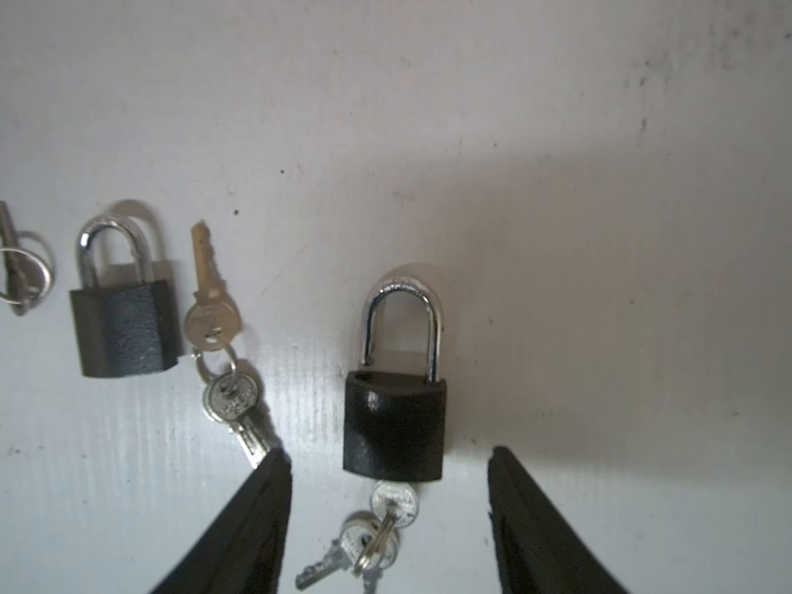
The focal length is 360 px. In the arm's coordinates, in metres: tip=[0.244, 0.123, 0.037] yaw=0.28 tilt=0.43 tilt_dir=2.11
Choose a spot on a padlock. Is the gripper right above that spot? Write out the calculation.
Padlock: pixel (393, 403)
Spot straight below the gripper: (392, 434)
Offset right in the picture ≈ 0.001 m
Offset up in the picture ≈ 0.009 m
Picture right, in the arm's axes = (cos(yaw), sin(yaw)) = (cos(0.28), sin(0.28)) = (0.961, 0.276)
Picture up, in the arm's axes = (-sin(yaw), cos(yaw)) = (-0.276, 0.961)
Move = offset right * picture right + offset up * picture up = 0.001 * (0.961, 0.276) + 0.009 * (-0.276, 0.961) = (-0.002, 0.009) m
New position = tip + move = (0.244, 0.123) + (-0.002, 0.009) = (0.242, 0.132) m
Distance to move = sqrt((-0.002)^2 + 0.009^2) = 0.009 m
Lined up (within 0.02 m)? 0.009 < 0.02, so yes
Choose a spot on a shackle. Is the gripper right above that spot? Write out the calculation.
Shackle: pixel (403, 284)
Spot straight below the gripper: (392, 434)
Offset right in the picture ≈ 0.003 m
Offset up in the picture ≈ 0.043 m
Picture right, in the arm's axes = (cos(yaw), sin(yaw)) = (cos(0.28), sin(0.28)) = (0.961, 0.276)
Picture up, in the arm's axes = (-sin(yaw), cos(yaw)) = (-0.276, 0.961)
Move = offset right * picture right + offset up * picture up = 0.003 * (0.961, 0.276) + 0.043 * (-0.276, 0.961) = (-0.009, 0.042) m
New position = tip + move = (0.244, 0.123) + (-0.009, 0.042) = (0.235, 0.165) m
Distance to move = sqrt((-0.009)^2 + 0.042^2) = 0.043 m
Lined up (within 0.02 m)? 0.043 >= 0.02, so no
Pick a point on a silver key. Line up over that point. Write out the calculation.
Silver key: pixel (230, 394)
Spot straight below the gripper: (392, 434)
Offset right in the picture ≈ -0.058 m
Offset up in the picture ≈ 0.006 m
Picture right, in the arm's axes = (cos(yaw), sin(yaw)) = (cos(0.28), sin(0.28)) = (0.961, 0.276)
Picture up, in the arm's axes = (-sin(yaw), cos(yaw)) = (-0.276, 0.961)
Move = offset right * picture right + offset up * picture up = -0.058 * (0.961, 0.276) + 0.006 * (-0.276, 0.961) = (-0.057, -0.010) m
New position = tip + move = (0.244, 0.123) + (-0.057, -0.010) = (0.187, 0.113) m
Distance to move = sqrt((-0.057)^2 + (-0.010)^2) = 0.058 m
Lined up before the move (within 0.02 m)? 0.058 >= 0.02, so no
